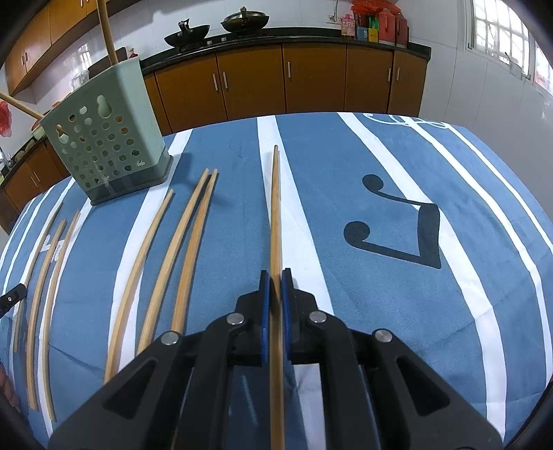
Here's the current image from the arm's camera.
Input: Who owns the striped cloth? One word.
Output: Unknown
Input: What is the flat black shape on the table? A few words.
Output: A music note
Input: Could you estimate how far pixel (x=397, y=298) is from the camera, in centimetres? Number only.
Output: 11.4
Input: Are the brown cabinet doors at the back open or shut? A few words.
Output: They are shut
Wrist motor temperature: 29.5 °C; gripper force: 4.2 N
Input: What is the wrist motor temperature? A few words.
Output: 29.5 °C
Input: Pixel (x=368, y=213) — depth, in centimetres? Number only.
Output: 16.3
